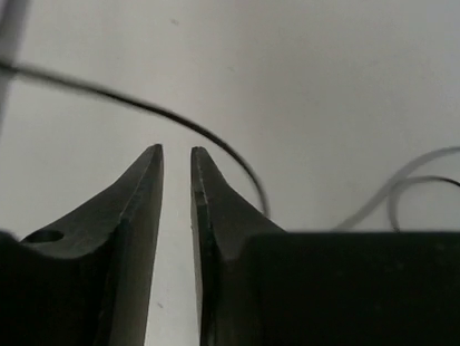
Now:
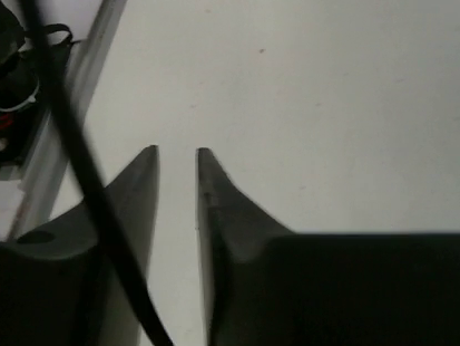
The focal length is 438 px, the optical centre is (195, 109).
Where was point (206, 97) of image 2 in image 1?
[125, 72]
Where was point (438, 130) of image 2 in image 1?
[334, 83]
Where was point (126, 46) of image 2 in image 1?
[40, 27]
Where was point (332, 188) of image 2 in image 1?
[247, 145]
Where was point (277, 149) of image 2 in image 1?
[196, 115]
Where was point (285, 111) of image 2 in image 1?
[201, 78]
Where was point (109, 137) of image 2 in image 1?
[33, 121]
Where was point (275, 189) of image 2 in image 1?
hidden
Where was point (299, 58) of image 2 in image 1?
[209, 27]
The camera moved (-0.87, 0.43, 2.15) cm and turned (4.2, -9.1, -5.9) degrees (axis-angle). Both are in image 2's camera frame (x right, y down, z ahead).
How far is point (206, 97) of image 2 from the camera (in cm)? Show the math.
Match in image 1: (125, 72)
Lens distortion: small
Corrected for the turn = (125, 72) rotated by (-4.2, 9.1, 5.9) degrees = (198, 101)
Shift in x = 198 - 206 = -8 px, too small to triangulate
Estimated depth ≈ 47.6 cm
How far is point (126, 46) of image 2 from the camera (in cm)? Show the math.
Match in image 1: (40, 27)
Lens distortion: small
Corrected for the turn = (40, 27) rotated by (-4.2, 9.1, 5.9) degrees = (123, 51)
Shift in y = 51 - 46 = 5 px, too small to triangulate
Estimated depth ≈ 58.3 cm
